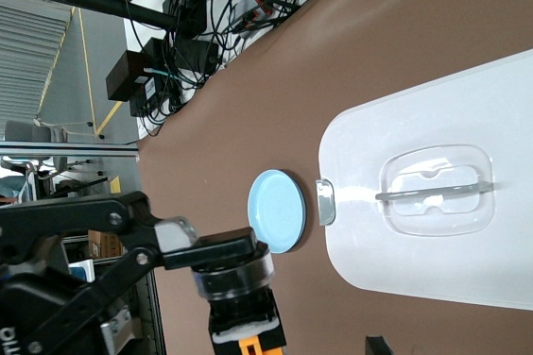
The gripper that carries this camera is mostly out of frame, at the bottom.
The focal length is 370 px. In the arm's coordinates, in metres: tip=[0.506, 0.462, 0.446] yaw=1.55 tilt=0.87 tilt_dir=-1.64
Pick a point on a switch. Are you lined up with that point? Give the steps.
Switch: pixel (249, 334)
Where the gripper would land, going straight down: (496, 254)
Gap right in the picture ≈ 0.019 m (measured in the arm's xy plane; from this camera angle, the point appears left of the landing spot)
Gap up in the picture ≈ 0.015 m (measured in the arm's xy plane; from this camera angle, the point appears below the landing spot)
Picture right, in the arm's axes = (cos(yaw), sin(yaw)) = (cos(1.55), sin(1.55)) = (0.021, 1.000)
Picture up, in the arm's axes = (-sin(yaw), cos(yaw)) = (-1.000, 0.021)
Move = gap right × picture right + gap up × picture up = 0.019 × (0.021, 1.000) + 0.015 × (-1.000, 0.021) = (-0.015, 0.019) m
Target = tip + move = (0.506, 0.462) + (-0.015, 0.019) = (0.491, 0.481) m
Length of the move = √((-0.015)² + 0.019²) = 0.024 m
Lined up (within 0.02 m)? 0.024 ≥ 0.02, so no
